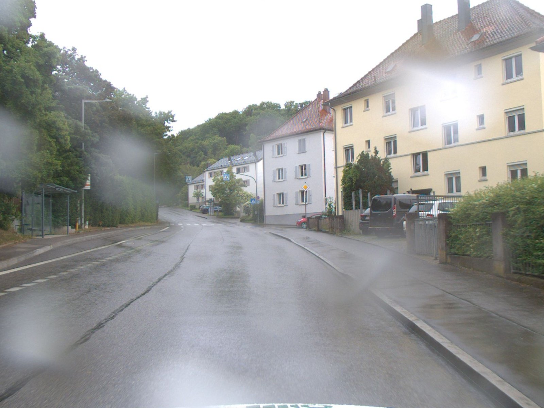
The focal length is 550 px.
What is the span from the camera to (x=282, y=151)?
64.0 metres

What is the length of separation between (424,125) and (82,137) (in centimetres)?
2107

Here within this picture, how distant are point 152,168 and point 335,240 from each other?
45.3 metres

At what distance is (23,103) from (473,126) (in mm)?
24155

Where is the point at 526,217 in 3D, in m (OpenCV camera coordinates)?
(4.42, 0.23, 9.65)

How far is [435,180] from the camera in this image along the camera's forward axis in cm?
3373

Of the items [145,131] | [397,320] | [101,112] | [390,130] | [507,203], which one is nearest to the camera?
[397,320]

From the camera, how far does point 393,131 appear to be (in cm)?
3654

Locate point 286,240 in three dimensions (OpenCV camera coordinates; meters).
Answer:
(0.72, 1.73, 27.29)

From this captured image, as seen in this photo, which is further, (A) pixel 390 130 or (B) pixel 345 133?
(B) pixel 345 133

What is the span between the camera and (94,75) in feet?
131

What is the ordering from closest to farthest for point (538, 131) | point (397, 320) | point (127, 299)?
point (397, 320) < point (127, 299) < point (538, 131)

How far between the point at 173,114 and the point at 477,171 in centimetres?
4802

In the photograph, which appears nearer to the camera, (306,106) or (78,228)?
(78,228)

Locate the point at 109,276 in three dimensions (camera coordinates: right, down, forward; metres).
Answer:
(-3.69, 1.57, 12.43)

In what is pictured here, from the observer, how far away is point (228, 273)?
13132 millimetres

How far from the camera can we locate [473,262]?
12246 millimetres

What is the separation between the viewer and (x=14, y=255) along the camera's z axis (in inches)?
646

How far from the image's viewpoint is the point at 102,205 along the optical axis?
39.8m

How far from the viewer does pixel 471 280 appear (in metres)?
10.1

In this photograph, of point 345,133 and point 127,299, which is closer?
point 127,299

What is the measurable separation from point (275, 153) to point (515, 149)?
37.2 m

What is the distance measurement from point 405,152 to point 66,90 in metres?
22.2
